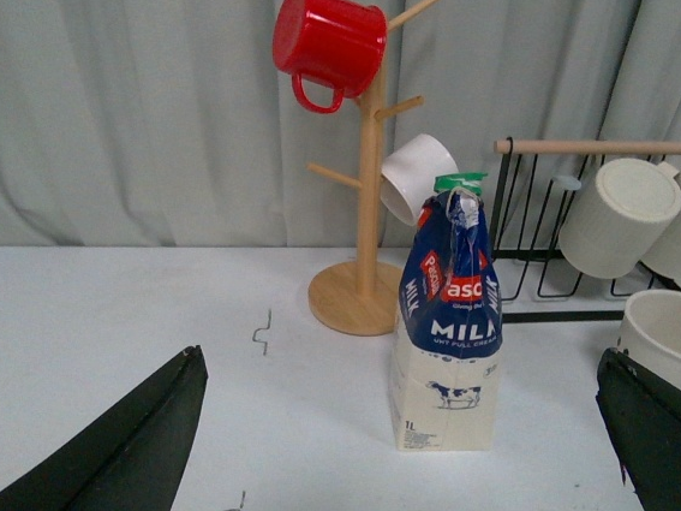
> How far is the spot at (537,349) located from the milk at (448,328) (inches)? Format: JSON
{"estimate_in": 8.9}
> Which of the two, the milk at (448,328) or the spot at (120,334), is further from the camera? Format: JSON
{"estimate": "spot at (120,334)"}
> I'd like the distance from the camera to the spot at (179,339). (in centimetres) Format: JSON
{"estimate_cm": 48.4}
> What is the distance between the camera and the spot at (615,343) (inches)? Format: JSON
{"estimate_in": 18.9}
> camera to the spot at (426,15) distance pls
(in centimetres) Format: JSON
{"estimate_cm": 44.8}
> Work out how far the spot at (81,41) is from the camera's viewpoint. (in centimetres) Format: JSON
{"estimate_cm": 46.8}
